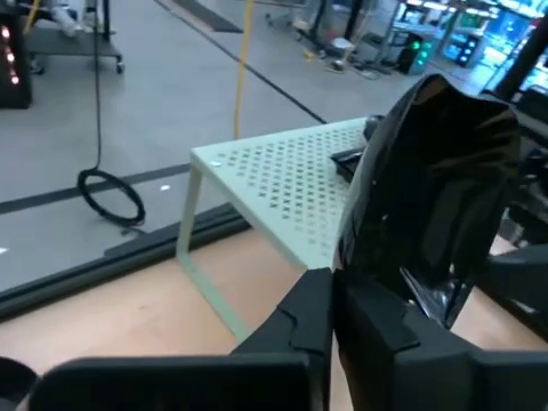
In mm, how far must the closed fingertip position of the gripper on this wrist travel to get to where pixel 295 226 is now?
195

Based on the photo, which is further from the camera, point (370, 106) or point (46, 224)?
point (370, 106)

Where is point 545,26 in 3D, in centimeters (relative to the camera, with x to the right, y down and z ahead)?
(56.4, -37.2, 73.7)

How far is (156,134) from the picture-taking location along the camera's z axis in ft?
7.217

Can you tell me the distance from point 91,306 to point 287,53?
4073 mm

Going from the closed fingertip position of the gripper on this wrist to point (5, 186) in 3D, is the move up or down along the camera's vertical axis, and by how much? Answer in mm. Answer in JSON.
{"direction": "up", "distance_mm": 99}

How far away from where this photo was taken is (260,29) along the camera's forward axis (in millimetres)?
4456

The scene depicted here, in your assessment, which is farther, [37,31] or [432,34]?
[432,34]

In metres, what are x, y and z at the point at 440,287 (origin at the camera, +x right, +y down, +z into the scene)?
(0.059, 0.029, 0.127)

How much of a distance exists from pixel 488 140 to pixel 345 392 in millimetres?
328

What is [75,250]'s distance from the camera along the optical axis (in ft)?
4.725

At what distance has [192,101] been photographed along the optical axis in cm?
263.0

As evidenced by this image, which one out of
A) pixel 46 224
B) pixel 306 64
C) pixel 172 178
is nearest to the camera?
pixel 46 224

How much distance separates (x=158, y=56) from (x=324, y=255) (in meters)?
3.199

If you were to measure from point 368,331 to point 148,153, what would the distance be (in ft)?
6.929

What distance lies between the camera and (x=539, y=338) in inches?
18.98

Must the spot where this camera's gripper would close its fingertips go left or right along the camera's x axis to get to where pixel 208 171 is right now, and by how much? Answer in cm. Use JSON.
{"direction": "left", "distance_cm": 7.5}

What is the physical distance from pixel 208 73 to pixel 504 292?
320.0cm

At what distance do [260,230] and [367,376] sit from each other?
0.234 m

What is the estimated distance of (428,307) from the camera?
12.3 cm

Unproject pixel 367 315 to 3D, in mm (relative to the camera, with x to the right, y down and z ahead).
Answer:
(18, 22, 71)

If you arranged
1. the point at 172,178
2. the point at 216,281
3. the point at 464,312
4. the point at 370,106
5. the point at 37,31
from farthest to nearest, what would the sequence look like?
the point at 370,106 → the point at 37,31 → the point at 172,178 → the point at 464,312 → the point at 216,281

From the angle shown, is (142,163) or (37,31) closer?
(142,163)

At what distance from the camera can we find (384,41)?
4.282m

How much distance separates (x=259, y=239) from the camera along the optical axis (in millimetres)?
502

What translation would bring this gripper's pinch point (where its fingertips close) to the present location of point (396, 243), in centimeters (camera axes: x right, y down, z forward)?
(2.3, -0.8, 0.7)

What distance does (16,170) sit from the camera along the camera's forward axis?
169.3cm
